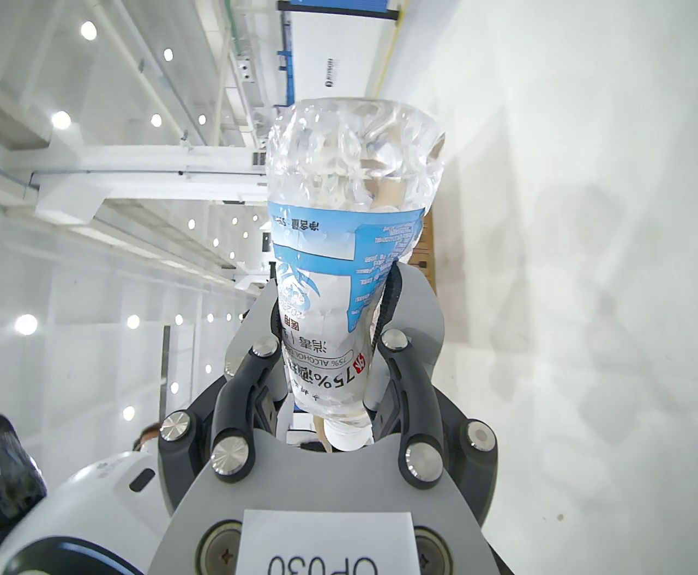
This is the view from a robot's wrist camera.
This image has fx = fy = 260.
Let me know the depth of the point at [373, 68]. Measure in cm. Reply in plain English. The distance between the lens and the point at [373, 68] is 295.6 cm.
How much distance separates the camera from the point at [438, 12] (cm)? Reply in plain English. Along the camera's viewing axis, the point at [438, 12] is 152.9 cm out.
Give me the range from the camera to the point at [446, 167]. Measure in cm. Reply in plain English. The z-distance from the camera to the point at [446, 167] is 152.3 cm.
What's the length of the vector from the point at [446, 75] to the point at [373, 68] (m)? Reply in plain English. The segment joining the point at [446, 75] and the point at [373, 68] has a length of 1.969 m.
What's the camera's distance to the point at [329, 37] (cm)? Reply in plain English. The point at [329, 37] has a depth from the camera of 262.2 cm.
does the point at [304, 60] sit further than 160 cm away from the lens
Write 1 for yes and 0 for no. 1
